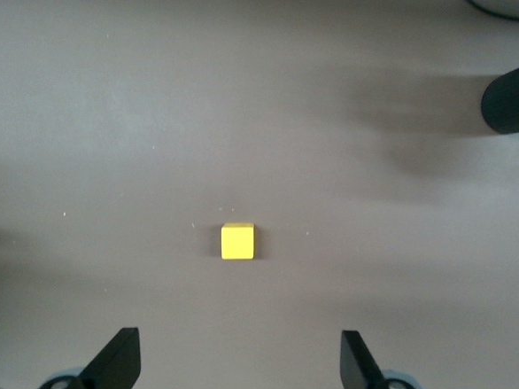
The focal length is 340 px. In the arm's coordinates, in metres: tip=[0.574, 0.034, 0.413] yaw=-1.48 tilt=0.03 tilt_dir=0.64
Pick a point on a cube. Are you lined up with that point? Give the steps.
Cube: at (237, 241)
Spot straight below the gripper: (261, 227)
Offset right in the picture ~ -0.036 m
Offset up in the picture ~ -0.015 m
Picture right, in the arm's axes = (cos(yaw), sin(yaw)) = (cos(-1.48), sin(-1.48)) = (0.091, -0.996)
Picture up, in the arm's axes = (-sin(yaw), cos(yaw)) = (0.996, 0.091)
Move = offset right * picture right + offset up * picture up = -0.036 * (0.091, -0.996) + (-0.015) * (0.996, 0.091) = (-0.018, 0.034) m
New position = tip + move = (0.574, 0.034) + (-0.018, 0.034) = (0.556, 0.068) m
Distance to move = sqrt((-0.018)**2 + 0.034**2) = 0.038 m
Lined up (within 0.02 m)? 0.038 >= 0.02, so no
